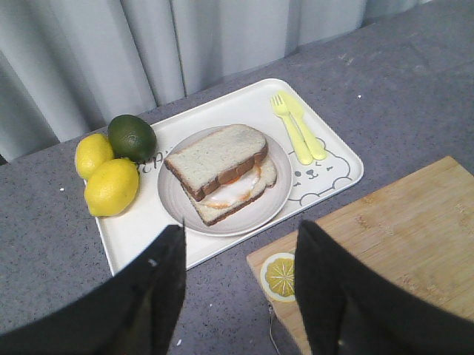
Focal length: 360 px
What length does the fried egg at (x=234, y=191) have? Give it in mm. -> 83
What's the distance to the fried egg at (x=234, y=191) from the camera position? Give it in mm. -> 504
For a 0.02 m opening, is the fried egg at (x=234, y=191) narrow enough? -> no
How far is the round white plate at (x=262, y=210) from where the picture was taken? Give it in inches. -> 20.1
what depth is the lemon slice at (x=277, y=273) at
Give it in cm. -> 43.4
